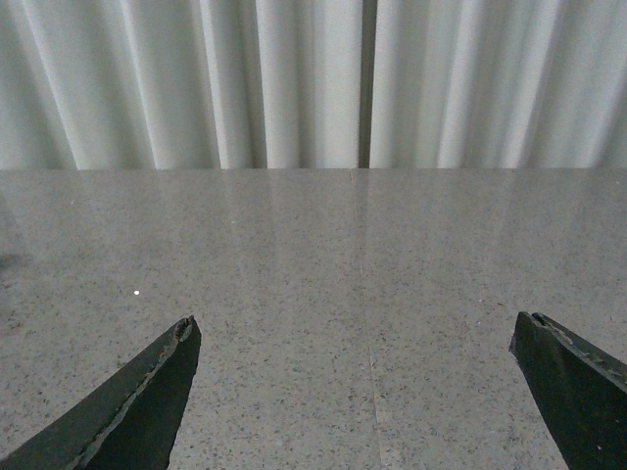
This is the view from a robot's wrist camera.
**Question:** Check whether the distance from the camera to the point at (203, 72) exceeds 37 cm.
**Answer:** Yes.

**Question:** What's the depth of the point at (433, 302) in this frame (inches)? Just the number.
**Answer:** 14.1

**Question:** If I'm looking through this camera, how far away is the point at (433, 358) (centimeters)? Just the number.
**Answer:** 30.1

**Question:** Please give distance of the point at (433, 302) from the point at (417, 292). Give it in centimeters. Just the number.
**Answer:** 1.9

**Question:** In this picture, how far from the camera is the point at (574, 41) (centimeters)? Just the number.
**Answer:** 59.2

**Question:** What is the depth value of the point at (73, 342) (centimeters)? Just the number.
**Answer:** 31.9

